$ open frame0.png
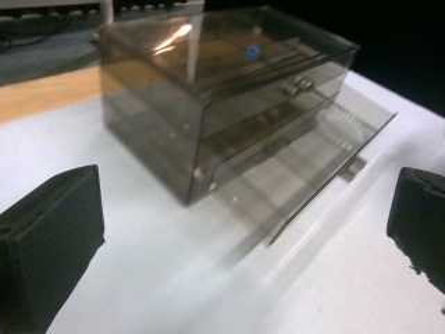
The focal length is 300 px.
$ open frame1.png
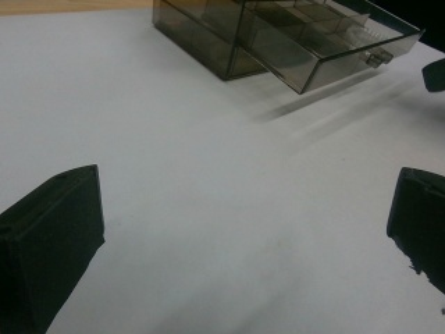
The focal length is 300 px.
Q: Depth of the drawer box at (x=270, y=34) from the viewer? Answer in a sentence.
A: Its depth is about 241 mm.
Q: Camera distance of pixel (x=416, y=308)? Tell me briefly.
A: Depth: 162 mm.
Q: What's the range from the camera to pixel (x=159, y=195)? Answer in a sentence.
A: It's about 176 mm away.
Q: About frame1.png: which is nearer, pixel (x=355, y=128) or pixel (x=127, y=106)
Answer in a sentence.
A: That's pixel (x=127, y=106).
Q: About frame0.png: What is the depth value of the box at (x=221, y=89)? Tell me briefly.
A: Maybe 204 mm.
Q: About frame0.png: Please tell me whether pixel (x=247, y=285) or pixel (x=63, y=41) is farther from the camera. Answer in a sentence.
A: Pixel (x=63, y=41) is further.
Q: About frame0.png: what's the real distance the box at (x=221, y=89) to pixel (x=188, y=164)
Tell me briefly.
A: Around 62 mm.
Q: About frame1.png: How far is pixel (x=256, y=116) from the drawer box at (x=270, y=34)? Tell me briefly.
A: 66 mm
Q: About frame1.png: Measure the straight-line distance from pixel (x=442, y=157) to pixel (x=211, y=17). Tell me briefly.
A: Around 245 mm, point to point.
